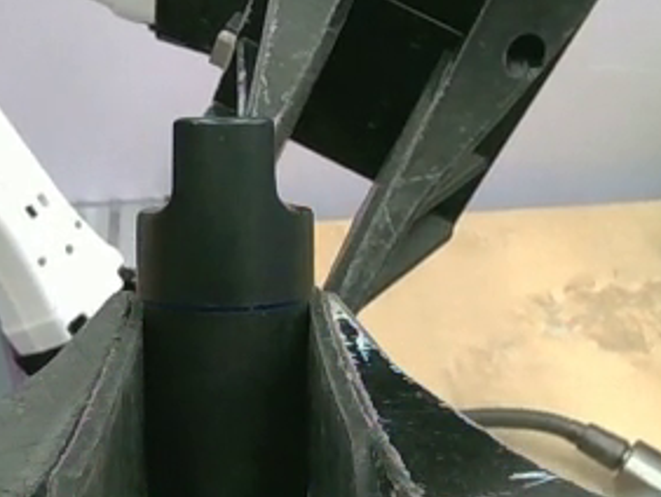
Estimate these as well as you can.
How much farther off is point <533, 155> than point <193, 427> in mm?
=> 729 millimetres
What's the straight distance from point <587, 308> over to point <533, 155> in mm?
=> 168 millimetres
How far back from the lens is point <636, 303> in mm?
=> 756 millimetres
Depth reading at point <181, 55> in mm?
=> 739 millimetres
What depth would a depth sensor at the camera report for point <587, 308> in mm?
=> 748 millimetres
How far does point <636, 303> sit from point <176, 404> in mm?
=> 684 millimetres
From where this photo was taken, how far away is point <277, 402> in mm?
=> 125 millimetres
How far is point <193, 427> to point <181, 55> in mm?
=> 650 millimetres
